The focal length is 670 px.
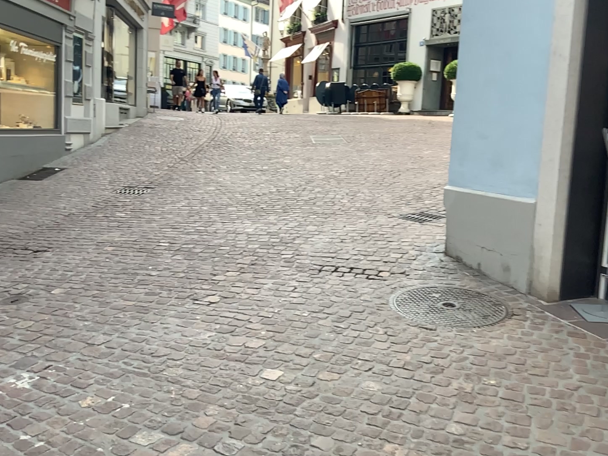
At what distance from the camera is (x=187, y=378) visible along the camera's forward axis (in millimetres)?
3170

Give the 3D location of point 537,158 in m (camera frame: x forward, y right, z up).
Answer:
(4.37, 1.55, 0.46)

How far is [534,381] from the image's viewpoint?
310 cm

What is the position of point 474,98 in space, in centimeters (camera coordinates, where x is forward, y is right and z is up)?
(476, 123, 94)

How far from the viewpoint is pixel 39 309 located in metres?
4.23

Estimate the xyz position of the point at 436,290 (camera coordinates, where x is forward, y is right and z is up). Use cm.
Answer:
(443, 89, -42)

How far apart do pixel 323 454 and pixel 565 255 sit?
256 centimetres

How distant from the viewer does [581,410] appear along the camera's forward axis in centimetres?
283

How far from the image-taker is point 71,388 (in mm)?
3115

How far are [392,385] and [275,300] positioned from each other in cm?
133

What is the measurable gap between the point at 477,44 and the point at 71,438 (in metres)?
3.70

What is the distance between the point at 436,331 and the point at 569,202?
136cm

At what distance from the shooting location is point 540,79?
14.2 feet

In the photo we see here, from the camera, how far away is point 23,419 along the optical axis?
2.84 m

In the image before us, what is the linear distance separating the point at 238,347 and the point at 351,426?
0.98m

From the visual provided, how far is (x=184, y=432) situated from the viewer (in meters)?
2.69

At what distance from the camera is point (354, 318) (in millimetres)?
3891
